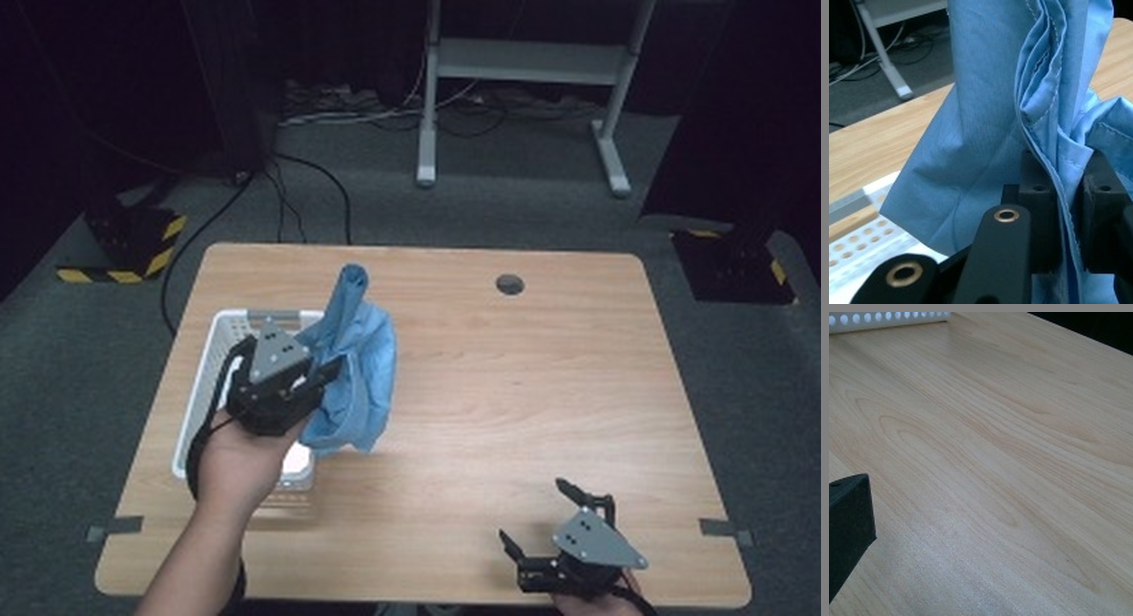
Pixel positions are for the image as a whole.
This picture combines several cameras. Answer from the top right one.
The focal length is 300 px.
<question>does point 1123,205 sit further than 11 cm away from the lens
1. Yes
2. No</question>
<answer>2.</answer>
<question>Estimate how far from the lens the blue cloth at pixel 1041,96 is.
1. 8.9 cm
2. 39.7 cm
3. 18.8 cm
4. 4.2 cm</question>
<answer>1.</answer>
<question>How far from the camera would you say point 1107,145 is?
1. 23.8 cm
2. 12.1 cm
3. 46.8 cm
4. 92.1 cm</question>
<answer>2.</answer>
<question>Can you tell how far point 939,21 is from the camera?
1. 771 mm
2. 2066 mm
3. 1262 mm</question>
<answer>2.</answer>
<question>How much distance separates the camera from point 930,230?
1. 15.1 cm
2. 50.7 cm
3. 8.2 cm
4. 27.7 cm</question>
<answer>1.</answer>
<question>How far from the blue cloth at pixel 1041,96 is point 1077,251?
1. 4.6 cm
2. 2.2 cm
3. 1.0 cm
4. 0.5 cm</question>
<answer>1.</answer>
